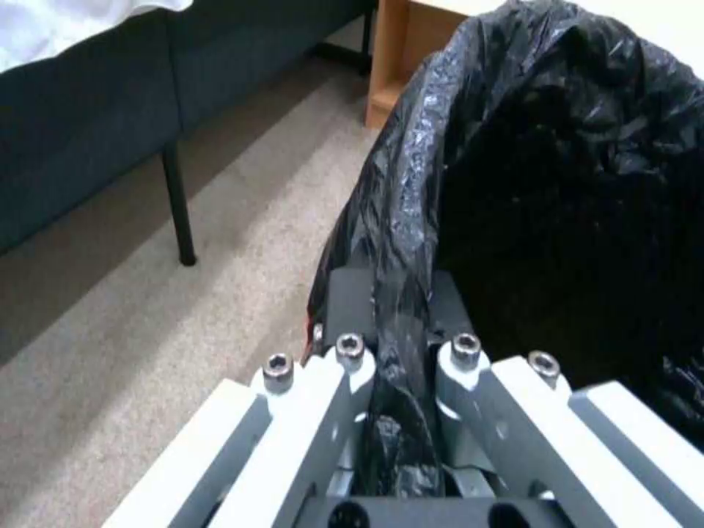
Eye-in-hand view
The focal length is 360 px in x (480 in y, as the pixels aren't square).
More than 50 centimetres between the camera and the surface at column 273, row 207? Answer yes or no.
yes
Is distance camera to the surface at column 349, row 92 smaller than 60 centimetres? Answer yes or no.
no
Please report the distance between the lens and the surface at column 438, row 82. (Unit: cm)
12.4 centimetres
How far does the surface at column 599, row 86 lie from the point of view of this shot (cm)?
15.6 centimetres
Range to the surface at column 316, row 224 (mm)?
749 millimetres
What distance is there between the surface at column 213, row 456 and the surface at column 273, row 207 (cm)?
72.7 centimetres
